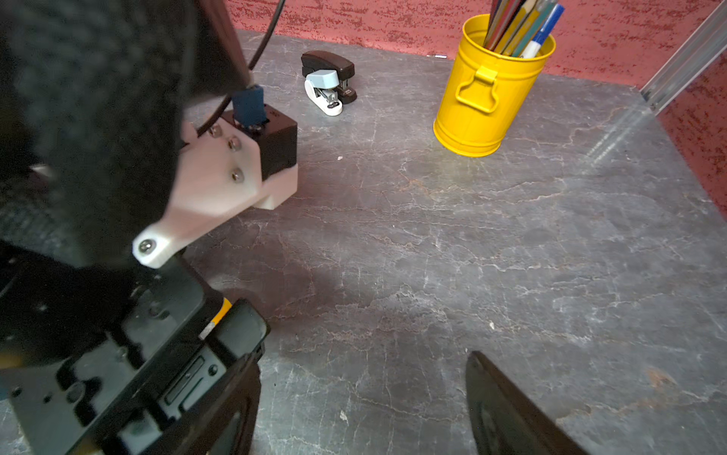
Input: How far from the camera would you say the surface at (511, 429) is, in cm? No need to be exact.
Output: around 7cm
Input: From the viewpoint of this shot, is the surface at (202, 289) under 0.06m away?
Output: no
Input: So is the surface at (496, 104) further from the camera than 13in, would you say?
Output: no
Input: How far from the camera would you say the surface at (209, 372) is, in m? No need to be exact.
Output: around 0.11m
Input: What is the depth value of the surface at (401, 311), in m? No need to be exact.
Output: around 0.22m
